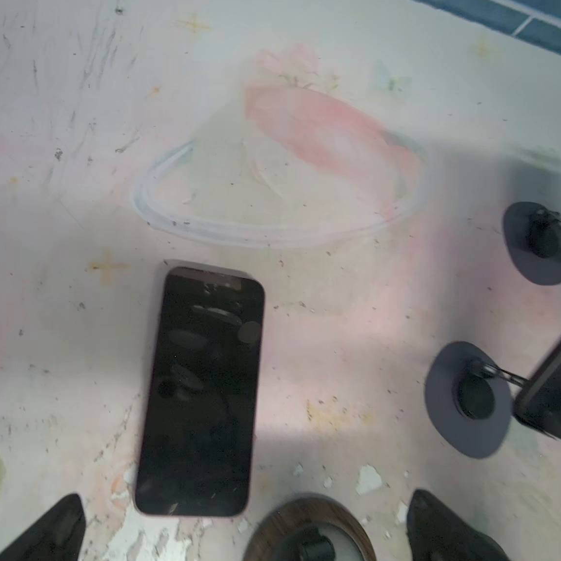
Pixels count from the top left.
**Question:** How much more must the gripper move forward for its fingers to be level with the black phone at (192, 477)? Reply in plain English.
**Answer:** The gripper's remaining advance to be level with the black phone at (192, 477) is 3.2 in.

**Question:** Quick one: is the black phone at (192, 477) leftward of the tool tip?
**Answer:** Yes.

